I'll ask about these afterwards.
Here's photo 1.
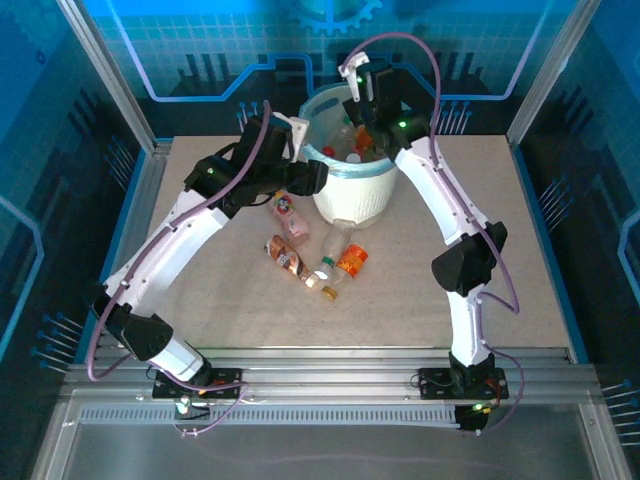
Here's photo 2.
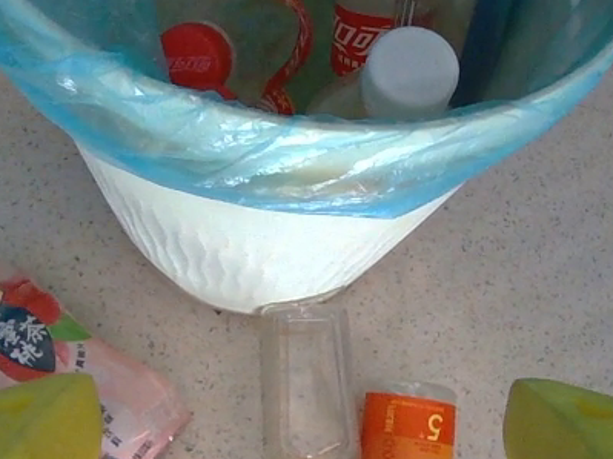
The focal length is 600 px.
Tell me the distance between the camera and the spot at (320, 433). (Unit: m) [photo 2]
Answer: 0.372m
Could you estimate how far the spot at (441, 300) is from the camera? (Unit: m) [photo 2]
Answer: 0.467m
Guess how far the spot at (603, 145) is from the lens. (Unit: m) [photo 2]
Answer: 0.545m
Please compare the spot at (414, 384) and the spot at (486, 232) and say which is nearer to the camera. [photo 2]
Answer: the spot at (414, 384)
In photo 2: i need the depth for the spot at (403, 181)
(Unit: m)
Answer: 0.182m
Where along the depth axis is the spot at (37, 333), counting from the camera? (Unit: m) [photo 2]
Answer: 0.352m
